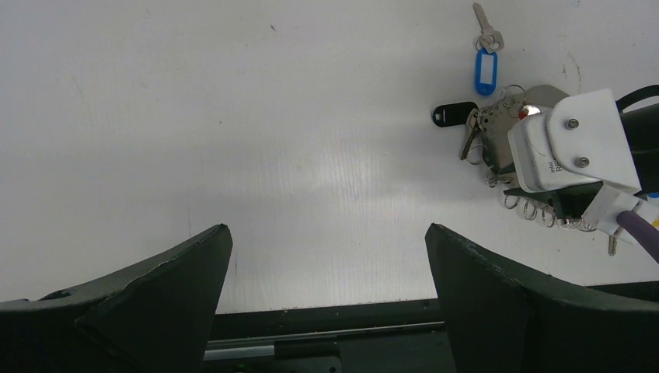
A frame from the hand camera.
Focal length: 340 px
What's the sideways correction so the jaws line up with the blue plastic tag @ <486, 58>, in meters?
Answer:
Right by 0.156 m
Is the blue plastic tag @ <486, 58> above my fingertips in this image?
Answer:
Yes
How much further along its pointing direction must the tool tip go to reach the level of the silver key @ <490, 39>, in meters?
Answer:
Around 0.256 m
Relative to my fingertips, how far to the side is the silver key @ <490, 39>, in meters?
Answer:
Right by 0.160 m
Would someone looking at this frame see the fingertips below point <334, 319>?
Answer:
No
